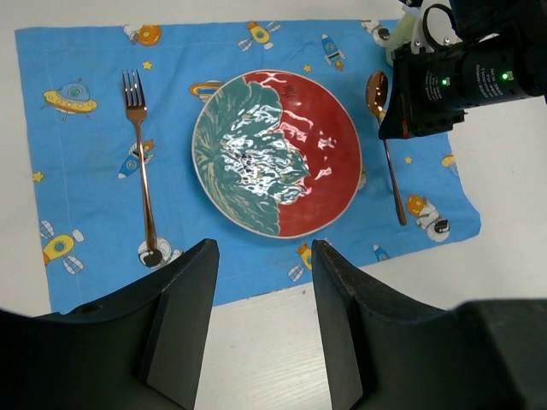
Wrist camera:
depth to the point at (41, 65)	379 mm.
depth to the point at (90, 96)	387 mm.
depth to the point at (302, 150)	432 mm.
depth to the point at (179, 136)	403 mm.
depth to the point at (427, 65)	331 mm.
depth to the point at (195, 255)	119 mm.
